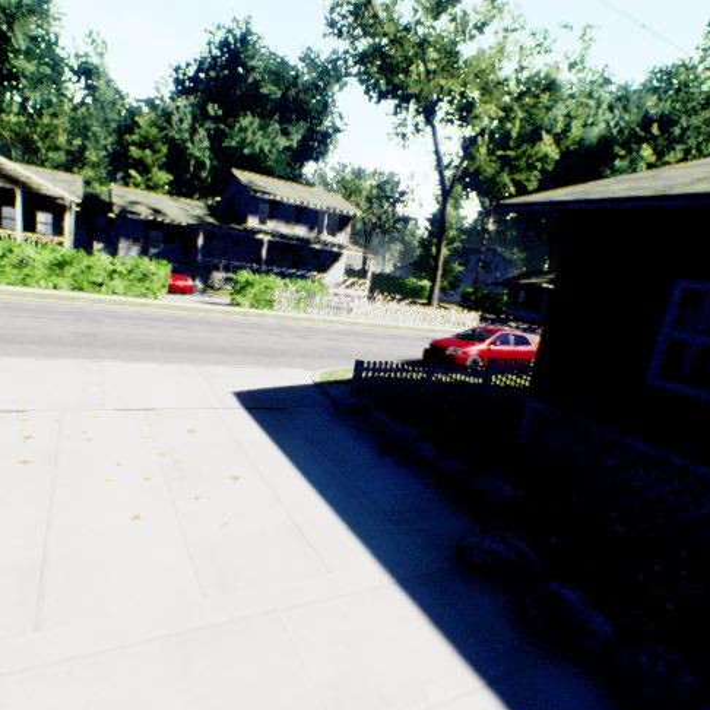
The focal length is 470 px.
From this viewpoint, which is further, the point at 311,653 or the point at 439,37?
the point at 439,37

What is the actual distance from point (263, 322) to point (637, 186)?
16.5 metres

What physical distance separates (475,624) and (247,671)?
2118 millimetres

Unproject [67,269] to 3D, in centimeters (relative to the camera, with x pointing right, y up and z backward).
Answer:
(-1291, 378, -2064)

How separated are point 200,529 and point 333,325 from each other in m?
19.1

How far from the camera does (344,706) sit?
3.21 meters

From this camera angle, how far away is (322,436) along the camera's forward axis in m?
8.36

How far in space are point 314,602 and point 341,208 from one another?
143 ft

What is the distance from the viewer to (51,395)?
809 centimetres

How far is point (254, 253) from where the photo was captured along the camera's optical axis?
138 feet

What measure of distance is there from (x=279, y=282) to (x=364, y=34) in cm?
1623

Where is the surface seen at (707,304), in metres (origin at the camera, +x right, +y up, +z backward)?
(8.33, 1.16, -11.46)

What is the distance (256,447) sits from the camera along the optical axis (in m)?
7.38

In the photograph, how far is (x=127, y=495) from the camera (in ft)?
17.7

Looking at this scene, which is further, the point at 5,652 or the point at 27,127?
the point at 27,127

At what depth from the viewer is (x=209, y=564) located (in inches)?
175

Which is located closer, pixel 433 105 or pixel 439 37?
pixel 439 37

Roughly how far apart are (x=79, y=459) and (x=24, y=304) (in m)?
13.6

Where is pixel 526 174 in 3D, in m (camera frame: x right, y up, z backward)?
(11.40, 12.00, -32.28)

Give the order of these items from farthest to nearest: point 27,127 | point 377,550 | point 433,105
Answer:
point 27,127, point 433,105, point 377,550

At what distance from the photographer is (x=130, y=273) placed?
73.5ft

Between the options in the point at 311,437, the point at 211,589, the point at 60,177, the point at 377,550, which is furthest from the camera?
the point at 60,177

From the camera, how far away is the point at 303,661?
11.6 feet
